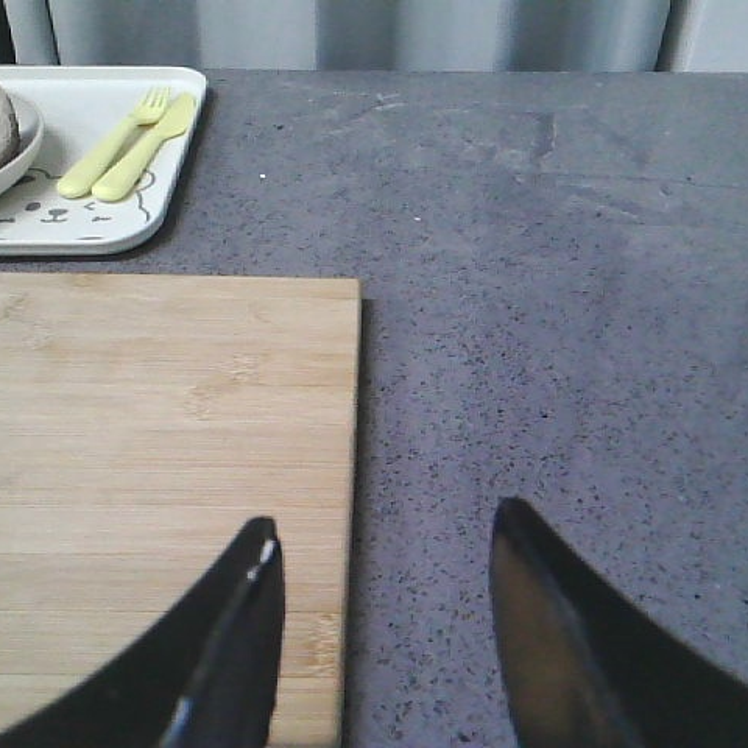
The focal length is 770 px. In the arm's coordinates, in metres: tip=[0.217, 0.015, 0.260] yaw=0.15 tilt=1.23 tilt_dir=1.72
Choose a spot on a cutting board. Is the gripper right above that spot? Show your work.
Cutting board: pixel (91, 429)
Spot straight below the gripper: below the image
Offset right in the image ≈ -0.128 m
Offset up in the image ≈ 0.163 m
Image right, in the arm's axes = (cos(yaw), sin(yaw)) = (cos(0.15), sin(0.15)) = (0.989, 0.149)
Image up, in the arm's axes = (-sin(yaw), cos(yaw)) = (-0.149, 0.989)
Move = offset right * image right + offset up * image up = -0.128 * (0.989, 0.149) + 0.163 * (-0.149, 0.989) = (-0.151, 0.142) m
Goal = tip + move = (0.217, 0.015) + (-0.151, 0.142) = (0.066, 0.157) m
Distance to move = sqrt((-0.151)^2 + 0.142^2) = 0.207 m
Lined up (within 0.02 m)? 0.207 >= 0.02, so no
